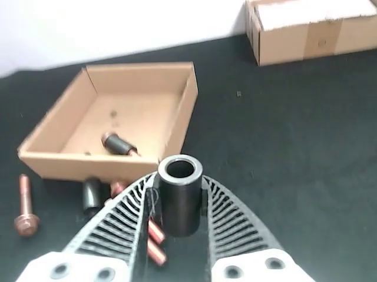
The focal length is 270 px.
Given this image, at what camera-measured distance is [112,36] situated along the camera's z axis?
0.457m

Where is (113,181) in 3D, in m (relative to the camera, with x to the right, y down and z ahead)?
(-0.073, 0.045, 0.270)

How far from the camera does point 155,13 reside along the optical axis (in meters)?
0.433

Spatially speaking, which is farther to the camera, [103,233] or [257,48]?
[257,48]

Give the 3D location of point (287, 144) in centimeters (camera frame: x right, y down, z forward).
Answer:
(10.3, 0.8, 27.2)

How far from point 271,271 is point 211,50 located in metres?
0.405

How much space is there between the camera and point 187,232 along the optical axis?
0.128 meters

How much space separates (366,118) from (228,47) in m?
0.232

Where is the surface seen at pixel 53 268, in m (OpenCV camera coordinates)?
(-0.036, 0.036, 0.073)

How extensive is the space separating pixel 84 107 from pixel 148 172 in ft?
0.541

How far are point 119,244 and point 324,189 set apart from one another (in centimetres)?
20.1

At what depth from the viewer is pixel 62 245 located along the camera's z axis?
0.789ft

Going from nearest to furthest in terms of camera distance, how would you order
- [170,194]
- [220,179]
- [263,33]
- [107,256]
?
[107,256], [170,194], [220,179], [263,33]

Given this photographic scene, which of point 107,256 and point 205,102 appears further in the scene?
point 205,102

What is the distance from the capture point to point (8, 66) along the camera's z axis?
487 mm

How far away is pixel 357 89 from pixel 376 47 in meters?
0.095

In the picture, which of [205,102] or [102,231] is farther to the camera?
[205,102]

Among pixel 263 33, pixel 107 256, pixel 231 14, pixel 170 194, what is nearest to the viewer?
pixel 107 256

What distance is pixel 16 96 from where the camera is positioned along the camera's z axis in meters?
0.442

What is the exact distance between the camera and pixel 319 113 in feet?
0.957

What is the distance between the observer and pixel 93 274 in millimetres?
72

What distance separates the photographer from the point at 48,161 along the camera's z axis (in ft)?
0.880

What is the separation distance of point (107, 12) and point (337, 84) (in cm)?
35.2
